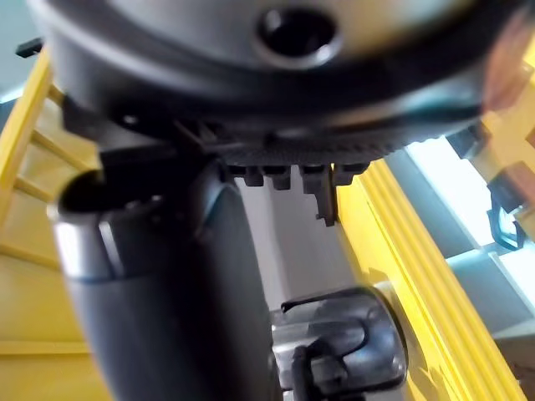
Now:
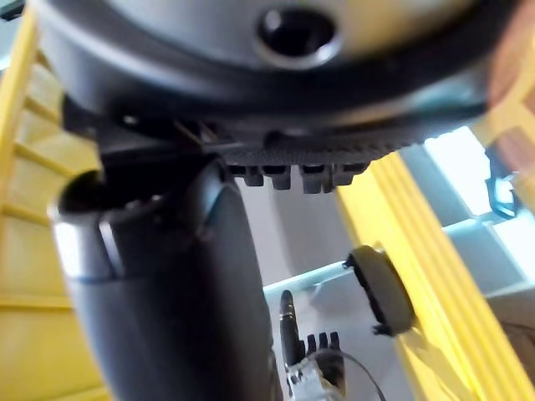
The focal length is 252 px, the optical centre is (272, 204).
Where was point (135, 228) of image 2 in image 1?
on the gripper
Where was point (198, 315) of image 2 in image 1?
on the gripper
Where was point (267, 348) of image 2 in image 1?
on the gripper
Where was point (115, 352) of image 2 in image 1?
on the gripper
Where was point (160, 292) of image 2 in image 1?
on the gripper
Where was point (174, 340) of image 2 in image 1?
on the gripper
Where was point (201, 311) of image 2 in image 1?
on the gripper
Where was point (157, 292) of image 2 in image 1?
on the gripper
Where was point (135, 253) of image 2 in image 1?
on the gripper
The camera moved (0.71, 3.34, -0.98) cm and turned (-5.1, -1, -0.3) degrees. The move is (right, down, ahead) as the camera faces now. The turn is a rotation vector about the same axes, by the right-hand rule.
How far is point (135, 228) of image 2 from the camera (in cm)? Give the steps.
Same point in image 1: it moves with the camera, so can't triangulate
Depth by eye ≈ 4.4 cm
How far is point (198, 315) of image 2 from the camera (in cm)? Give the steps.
Same point in image 1: it moves with the camera, so can't triangulate
Depth by eye ≈ 5.4 cm
